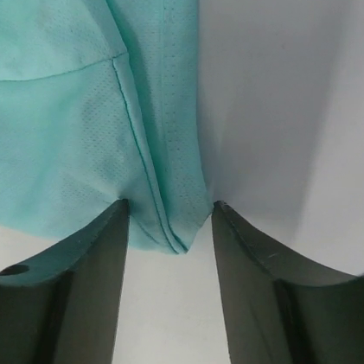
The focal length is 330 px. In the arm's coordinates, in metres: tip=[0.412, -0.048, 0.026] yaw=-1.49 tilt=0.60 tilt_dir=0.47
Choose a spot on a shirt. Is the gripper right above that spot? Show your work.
Shirt: pixel (23, 89)
Where the gripper would land: (167, 203)
Error right in the picture ≈ -0.065 m
Error up in the picture ≈ 0.049 m
Picture right, in the arm's axes = (cos(yaw), sin(yaw)) = (cos(-1.49), sin(-1.49)) = (0.081, -0.997)
Picture up, in the arm's axes = (-sin(yaw), cos(yaw)) = (0.997, 0.081)
Move = error right × picture right + error up × picture up = -0.065 × (0.081, -0.997) + 0.049 × (0.997, 0.081) = (0.044, 0.069) m
Target = tip + move = (0.412, -0.048) + (0.044, 0.069) = (0.456, 0.021) m
Distance to move = √(0.044² + 0.069²) = 0.082 m
Lined up (within 0.02 m)? 0.082 ≥ 0.02, so no
